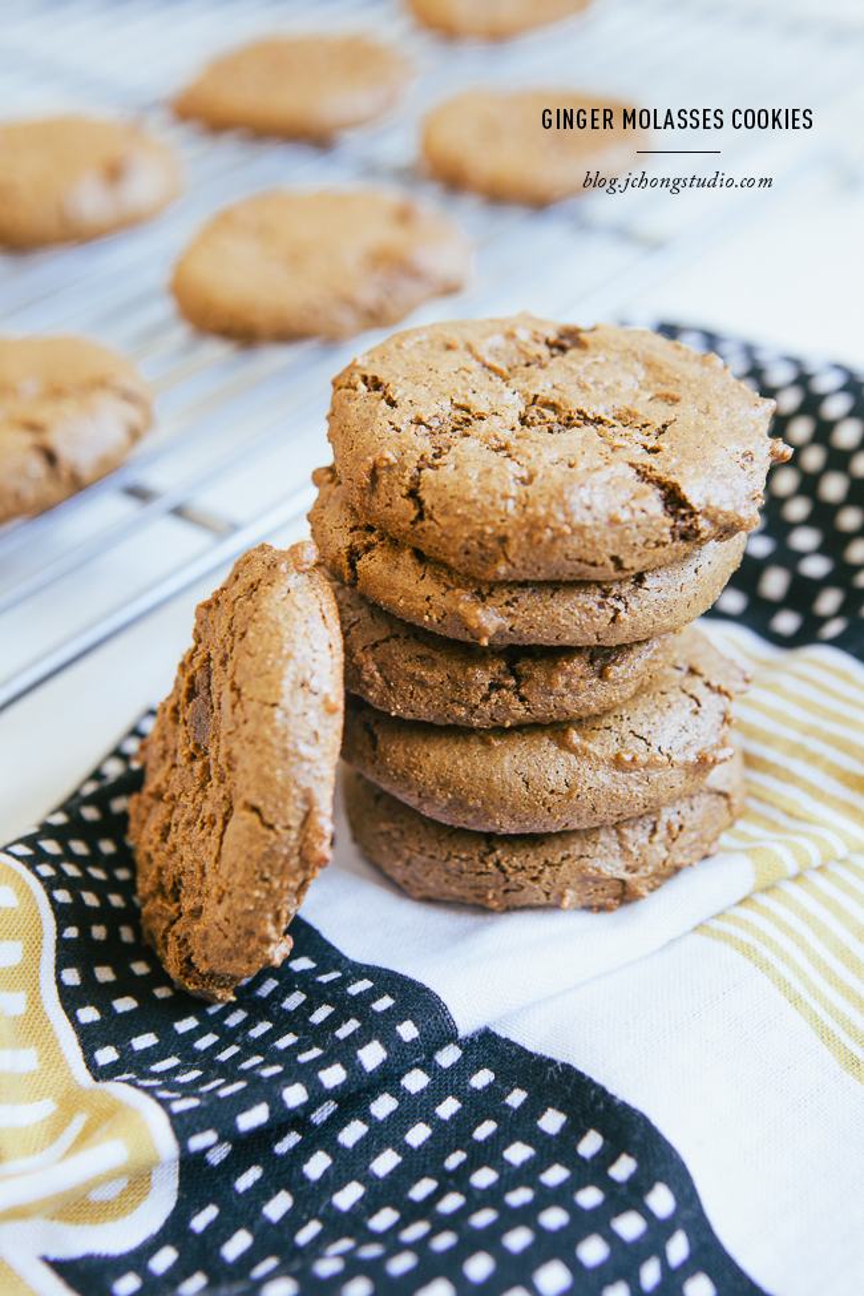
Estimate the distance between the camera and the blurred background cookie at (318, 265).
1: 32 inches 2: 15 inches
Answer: 2
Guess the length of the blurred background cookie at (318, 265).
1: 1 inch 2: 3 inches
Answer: 2
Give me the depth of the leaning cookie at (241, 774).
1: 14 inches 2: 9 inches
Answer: 2
